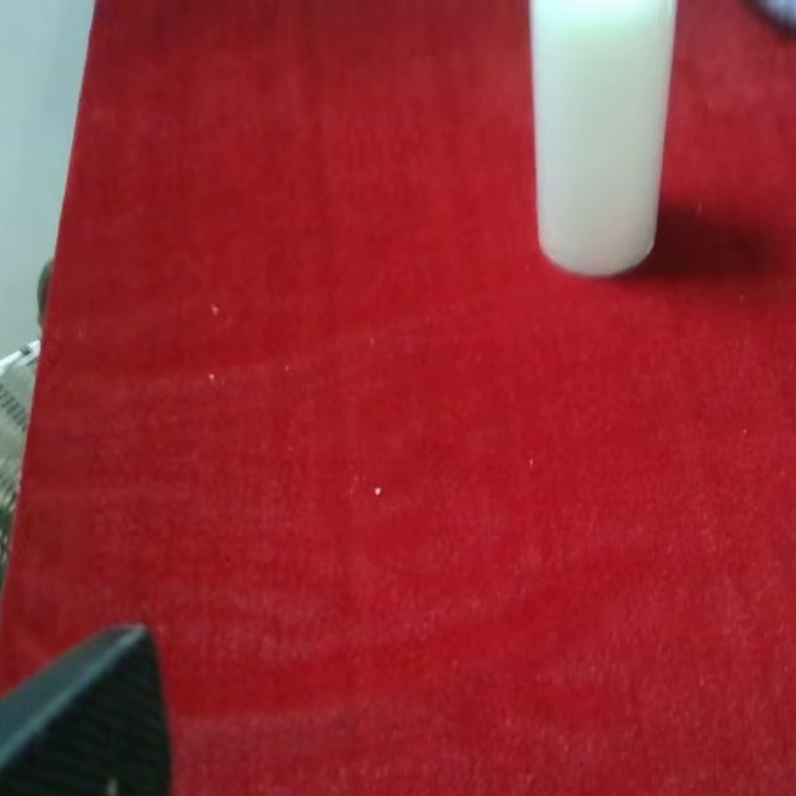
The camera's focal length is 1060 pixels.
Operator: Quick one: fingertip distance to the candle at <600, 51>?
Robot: 26.2 cm.
